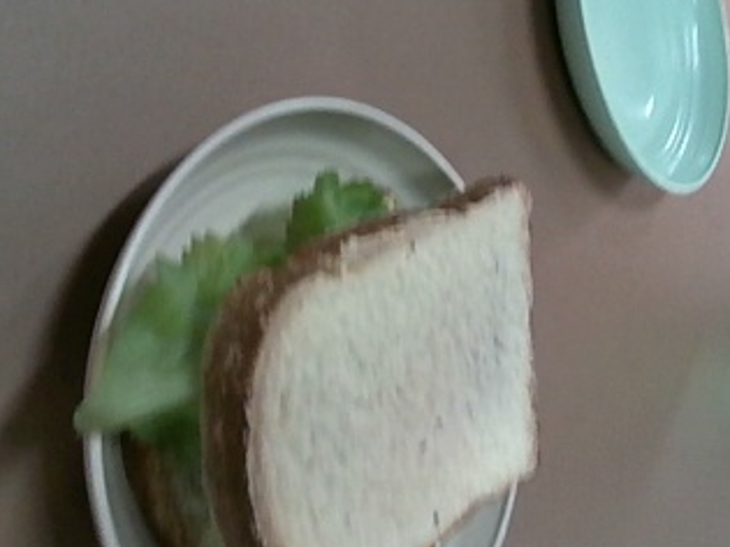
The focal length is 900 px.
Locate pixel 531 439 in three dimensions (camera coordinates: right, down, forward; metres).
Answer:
(0.059, 0.059, 0.322)

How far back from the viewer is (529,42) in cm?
45.8

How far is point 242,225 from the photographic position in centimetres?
29.7

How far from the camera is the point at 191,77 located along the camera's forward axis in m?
0.294

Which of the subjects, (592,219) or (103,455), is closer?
(103,455)

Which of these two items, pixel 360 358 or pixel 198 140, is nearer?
pixel 360 358

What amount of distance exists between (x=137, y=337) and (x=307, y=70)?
139 millimetres

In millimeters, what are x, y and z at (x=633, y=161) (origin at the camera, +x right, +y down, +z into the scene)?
(144, -60, 479)

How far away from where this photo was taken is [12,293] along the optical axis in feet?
0.801

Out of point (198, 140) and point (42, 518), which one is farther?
point (198, 140)

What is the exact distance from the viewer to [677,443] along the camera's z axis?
1.803ft

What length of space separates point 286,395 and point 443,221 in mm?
83

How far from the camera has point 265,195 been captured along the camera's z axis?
1.005ft

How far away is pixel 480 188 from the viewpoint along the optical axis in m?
0.301

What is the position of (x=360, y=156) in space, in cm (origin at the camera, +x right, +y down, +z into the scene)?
(-0.2, -4.4, 33.5)

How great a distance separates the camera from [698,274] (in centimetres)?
59.7

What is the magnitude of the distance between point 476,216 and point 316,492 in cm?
10.5

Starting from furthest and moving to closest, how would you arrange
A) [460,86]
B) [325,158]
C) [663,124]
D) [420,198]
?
1. [663,124]
2. [460,86]
3. [420,198]
4. [325,158]

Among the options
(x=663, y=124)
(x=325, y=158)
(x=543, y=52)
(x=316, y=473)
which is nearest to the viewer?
(x=316, y=473)

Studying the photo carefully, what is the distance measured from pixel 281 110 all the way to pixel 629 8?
1.054 feet

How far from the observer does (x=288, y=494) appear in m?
0.238

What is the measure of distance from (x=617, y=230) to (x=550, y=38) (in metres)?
0.117

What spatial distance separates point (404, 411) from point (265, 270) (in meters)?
0.065
